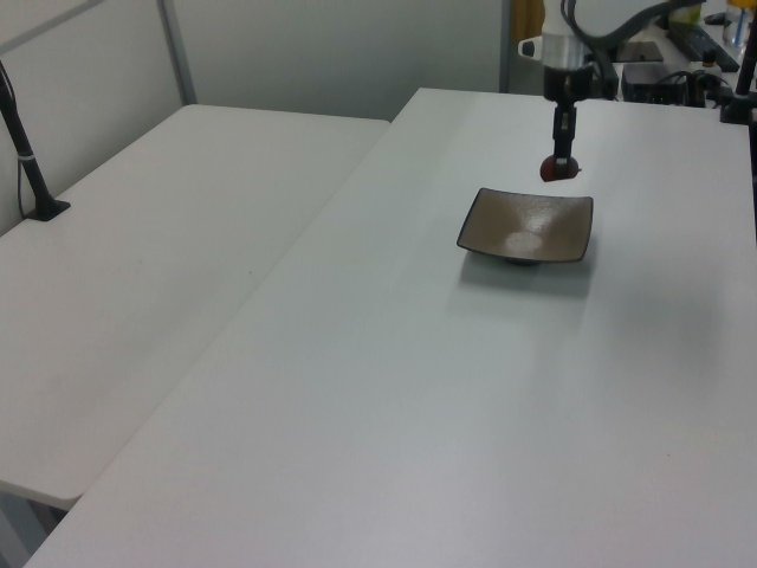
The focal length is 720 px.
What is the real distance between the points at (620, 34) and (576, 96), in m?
0.175
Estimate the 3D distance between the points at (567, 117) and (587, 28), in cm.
19.3
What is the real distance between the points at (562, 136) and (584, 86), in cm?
8.2
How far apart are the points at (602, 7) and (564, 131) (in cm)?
22.4
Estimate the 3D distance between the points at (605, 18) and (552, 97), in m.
0.202
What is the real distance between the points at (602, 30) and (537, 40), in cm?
18.4
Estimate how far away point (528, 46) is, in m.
1.151
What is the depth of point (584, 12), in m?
0.951
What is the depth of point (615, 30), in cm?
94.6
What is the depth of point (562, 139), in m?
1.140
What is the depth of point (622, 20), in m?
0.936
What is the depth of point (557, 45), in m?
1.084
